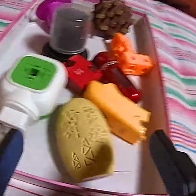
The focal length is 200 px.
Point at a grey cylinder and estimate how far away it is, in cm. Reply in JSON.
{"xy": [69, 29], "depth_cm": 20.5}
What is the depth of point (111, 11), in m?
0.276
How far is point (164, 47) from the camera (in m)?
0.333
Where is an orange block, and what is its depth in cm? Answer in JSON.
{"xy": [129, 57], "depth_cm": 23.9}
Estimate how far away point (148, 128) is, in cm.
19.6
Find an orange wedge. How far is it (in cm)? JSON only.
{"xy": [116, 106], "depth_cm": 17.8}
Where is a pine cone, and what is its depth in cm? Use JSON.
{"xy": [113, 17], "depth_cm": 28.0}
